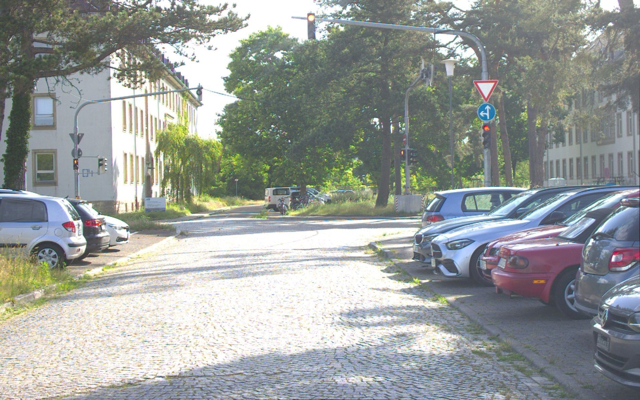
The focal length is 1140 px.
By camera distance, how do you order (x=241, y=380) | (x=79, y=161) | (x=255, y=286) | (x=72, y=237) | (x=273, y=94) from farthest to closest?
(x=273, y=94) → (x=79, y=161) → (x=72, y=237) → (x=255, y=286) → (x=241, y=380)

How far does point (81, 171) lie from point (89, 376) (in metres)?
62.7

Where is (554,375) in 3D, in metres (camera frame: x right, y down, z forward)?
(1.99, 1.49, 9.58)

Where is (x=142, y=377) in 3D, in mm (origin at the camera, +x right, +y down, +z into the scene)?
(-1422, 1466, 9279)

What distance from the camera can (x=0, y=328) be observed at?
1356 centimetres

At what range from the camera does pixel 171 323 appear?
12783 mm

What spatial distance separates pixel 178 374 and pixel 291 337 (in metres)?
2.44

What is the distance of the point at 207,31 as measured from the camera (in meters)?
43.3

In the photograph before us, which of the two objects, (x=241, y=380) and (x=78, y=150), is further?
(x=78, y=150)

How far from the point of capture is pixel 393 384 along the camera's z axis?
893 cm

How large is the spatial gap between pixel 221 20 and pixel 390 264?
20449 mm

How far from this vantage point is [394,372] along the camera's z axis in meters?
9.54

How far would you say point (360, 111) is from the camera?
63.1 meters

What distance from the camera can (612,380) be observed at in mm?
8278

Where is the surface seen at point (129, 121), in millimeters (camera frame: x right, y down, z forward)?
(-12155, -4761, 73876)

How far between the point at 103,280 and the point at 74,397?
1223 cm

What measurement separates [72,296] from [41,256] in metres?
2.68

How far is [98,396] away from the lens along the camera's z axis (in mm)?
8585

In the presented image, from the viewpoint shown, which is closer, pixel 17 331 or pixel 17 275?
pixel 17 331

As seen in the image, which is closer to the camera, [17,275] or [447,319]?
[447,319]

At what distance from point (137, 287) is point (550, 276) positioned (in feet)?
25.8

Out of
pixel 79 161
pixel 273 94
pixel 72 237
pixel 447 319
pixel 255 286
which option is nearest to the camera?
pixel 447 319

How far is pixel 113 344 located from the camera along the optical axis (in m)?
11.3
